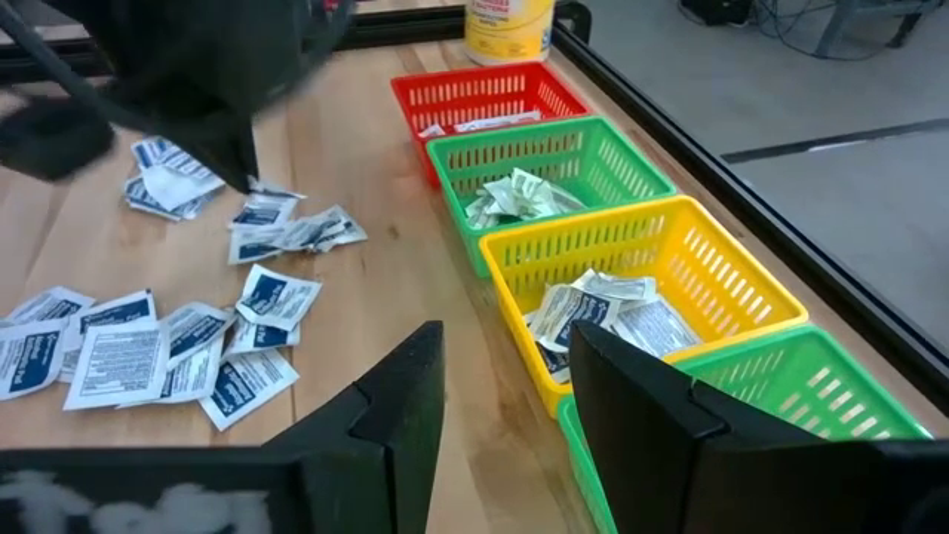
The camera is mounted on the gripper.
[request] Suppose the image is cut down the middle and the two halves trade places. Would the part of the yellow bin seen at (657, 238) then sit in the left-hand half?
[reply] Yes.
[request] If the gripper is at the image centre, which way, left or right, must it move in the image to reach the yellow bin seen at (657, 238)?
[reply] Right.
